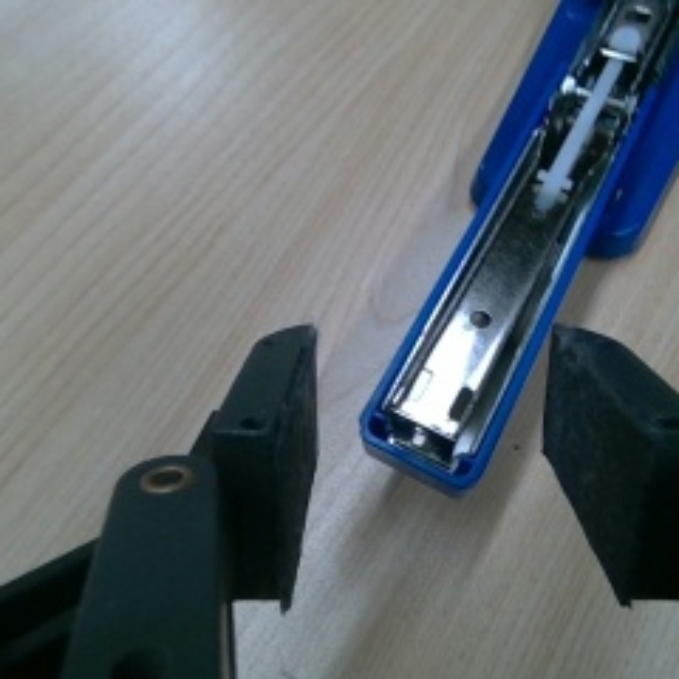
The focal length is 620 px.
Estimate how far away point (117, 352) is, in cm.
16.8
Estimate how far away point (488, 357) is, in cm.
12.6
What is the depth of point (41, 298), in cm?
17.7
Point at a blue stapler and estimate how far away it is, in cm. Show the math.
Position in the image: (632, 60)
Endpoints: (473, 183), (617, 255)
Apparent span = √((617 - 473)² + (255 - 183)²) = 161 px
Actual span ≈ 4.4 cm
Distance from the camera = focal length × actual span / apparent span = 620 × 4.4 / 161 = 16.9 cm
